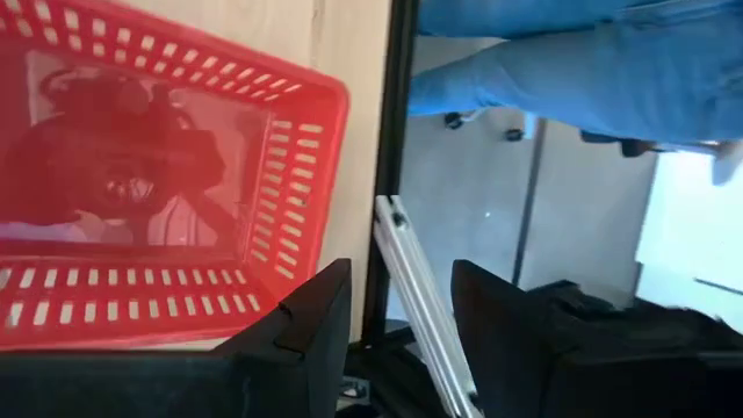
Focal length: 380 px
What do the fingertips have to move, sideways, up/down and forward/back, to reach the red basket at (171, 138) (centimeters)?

left by 11.1, up by 2.7 and forward by 8.9

